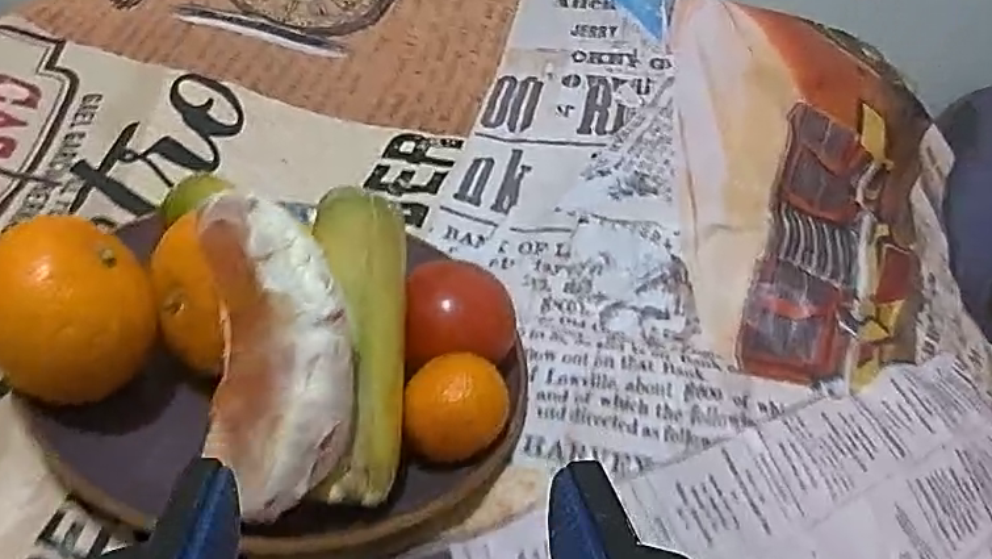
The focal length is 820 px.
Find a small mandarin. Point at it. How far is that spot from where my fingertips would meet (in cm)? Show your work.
Where the fingertips would meet: pixel (394, 511), depth ≈ 12.9 cm
Small mandarin: pixel (455, 409), depth ≈ 25.9 cm
Ahead = object depth − fingertip depth = 25.9 − 12.9 = 13.0 cm
Right of the fingertips ≈ 2.0 cm
Down from the fingertips ≈ 0.3 cm
Straight-line distance = √(ahead² + right² + down²) = √(13.0² + 2.0² + 0.3²) = 13.2 cm
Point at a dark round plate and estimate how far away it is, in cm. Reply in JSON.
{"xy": [137, 455], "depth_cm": 26.4}
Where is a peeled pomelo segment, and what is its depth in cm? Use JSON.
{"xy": [288, 357], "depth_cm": 22.3}
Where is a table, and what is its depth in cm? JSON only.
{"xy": [873, 468], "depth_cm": 26.8}
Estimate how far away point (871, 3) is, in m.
1.129
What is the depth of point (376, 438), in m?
0.237
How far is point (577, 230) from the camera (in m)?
0.389
